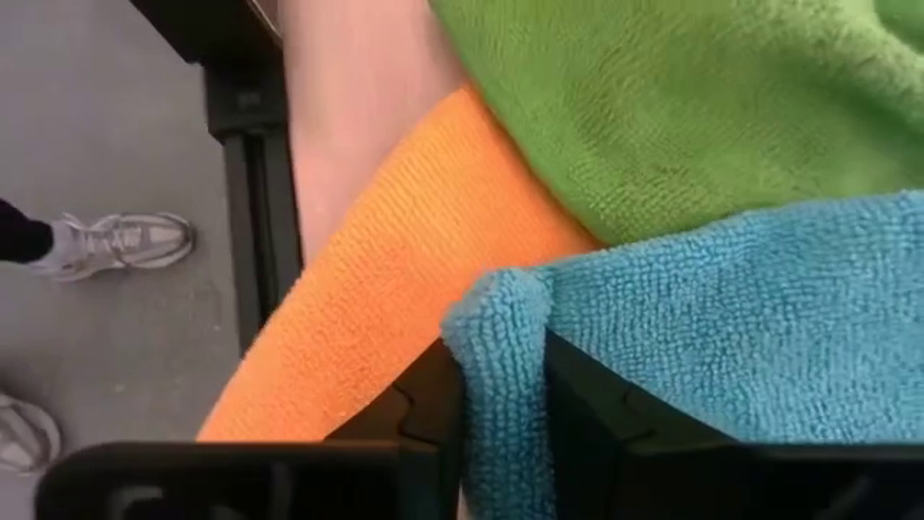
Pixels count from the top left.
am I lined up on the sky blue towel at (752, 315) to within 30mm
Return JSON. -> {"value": false}
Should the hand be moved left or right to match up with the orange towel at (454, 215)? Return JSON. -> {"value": "left"}
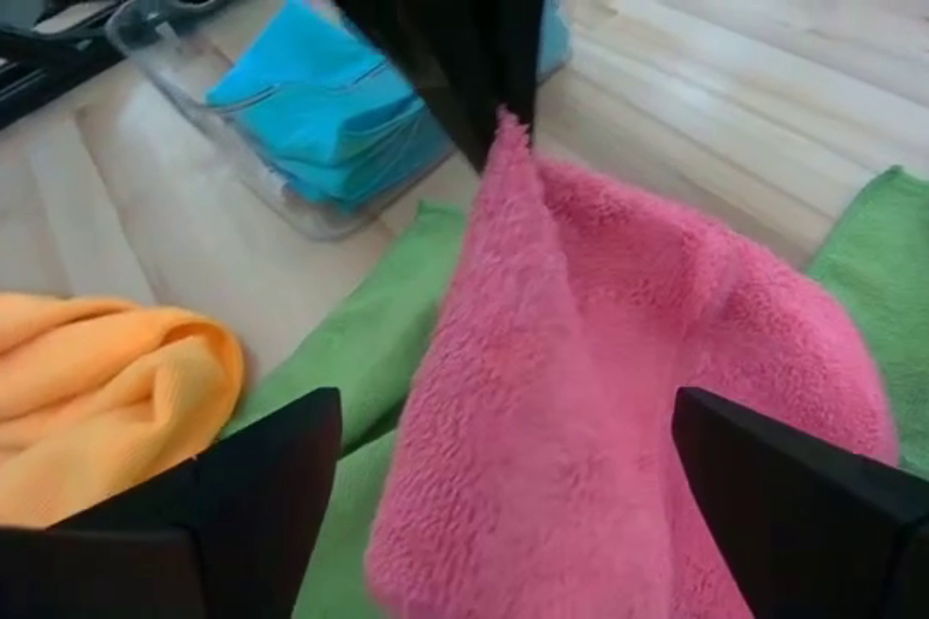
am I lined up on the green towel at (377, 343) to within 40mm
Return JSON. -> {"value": false}
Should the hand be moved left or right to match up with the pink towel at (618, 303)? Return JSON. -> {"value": "right"}
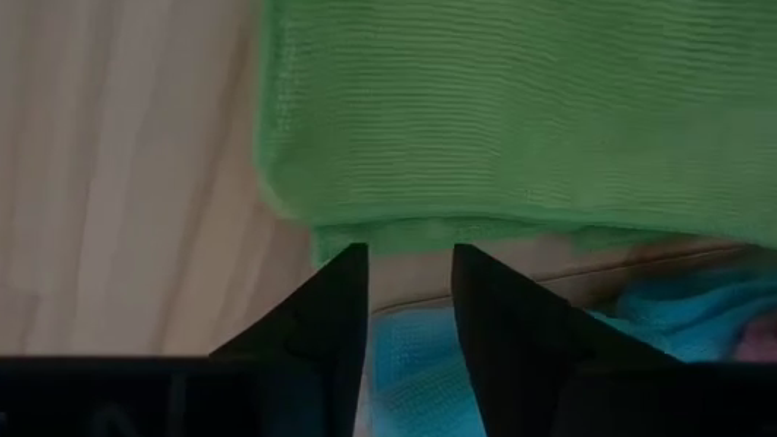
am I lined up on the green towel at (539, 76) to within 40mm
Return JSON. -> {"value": false}
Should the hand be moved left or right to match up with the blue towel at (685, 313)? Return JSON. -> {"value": "right"}
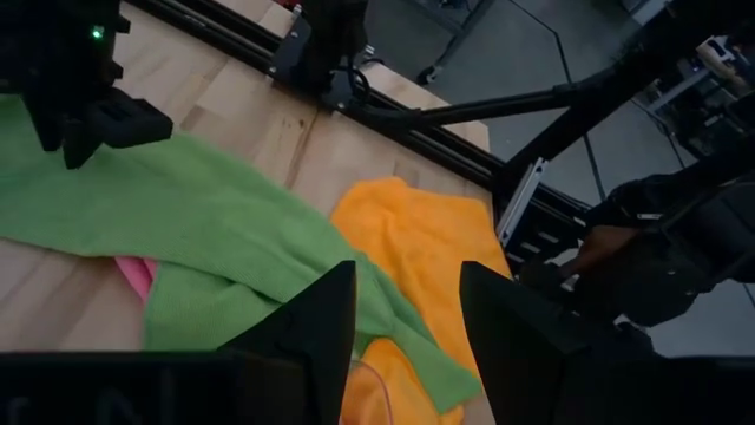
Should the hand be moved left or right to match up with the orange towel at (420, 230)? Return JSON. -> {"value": "right"}
